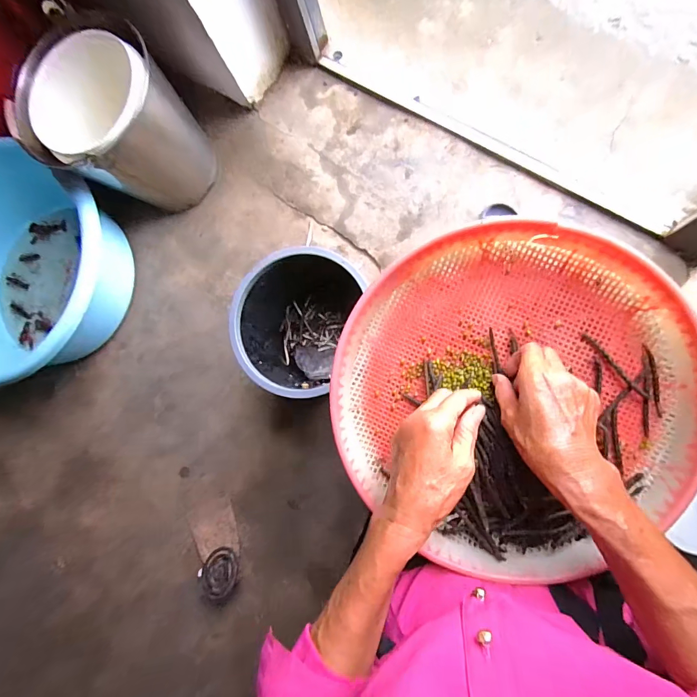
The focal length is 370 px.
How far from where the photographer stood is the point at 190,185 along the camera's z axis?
95.3 centimetres

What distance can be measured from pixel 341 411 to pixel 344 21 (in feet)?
3.55

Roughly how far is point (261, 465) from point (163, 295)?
0.51 meters

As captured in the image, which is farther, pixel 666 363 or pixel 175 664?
pixel 175 664

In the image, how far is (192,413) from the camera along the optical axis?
0.97 meters

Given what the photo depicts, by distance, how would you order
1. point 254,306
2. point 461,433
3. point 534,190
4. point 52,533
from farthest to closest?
point 52,533 → point 534,190 → point 254,306 → point 461,433

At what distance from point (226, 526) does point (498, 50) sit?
1.31 metres

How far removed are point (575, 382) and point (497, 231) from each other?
0.16m

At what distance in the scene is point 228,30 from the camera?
0.80 meters

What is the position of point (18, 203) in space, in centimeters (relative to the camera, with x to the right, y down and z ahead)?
(-93.3, -40.9, 109.8)

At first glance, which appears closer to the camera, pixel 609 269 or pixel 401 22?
pixel 609 269

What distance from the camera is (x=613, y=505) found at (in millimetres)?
266

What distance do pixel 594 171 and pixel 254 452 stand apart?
40.29 inches

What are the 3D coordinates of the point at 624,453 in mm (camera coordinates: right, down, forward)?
(283, 108, 356)

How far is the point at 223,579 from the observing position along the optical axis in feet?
2.68

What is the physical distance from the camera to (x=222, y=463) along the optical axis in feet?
3.05

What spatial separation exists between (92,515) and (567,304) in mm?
1233

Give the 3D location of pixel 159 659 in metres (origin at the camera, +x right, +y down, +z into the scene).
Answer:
(-0.462, 0.767, 0.899)

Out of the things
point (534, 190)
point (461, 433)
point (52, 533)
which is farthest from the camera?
point (52, 533)

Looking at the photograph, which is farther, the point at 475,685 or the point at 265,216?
the point at 265,216

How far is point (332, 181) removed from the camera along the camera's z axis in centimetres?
91.4

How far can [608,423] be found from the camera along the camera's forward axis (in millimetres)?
358

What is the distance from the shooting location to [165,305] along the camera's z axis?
993 mm
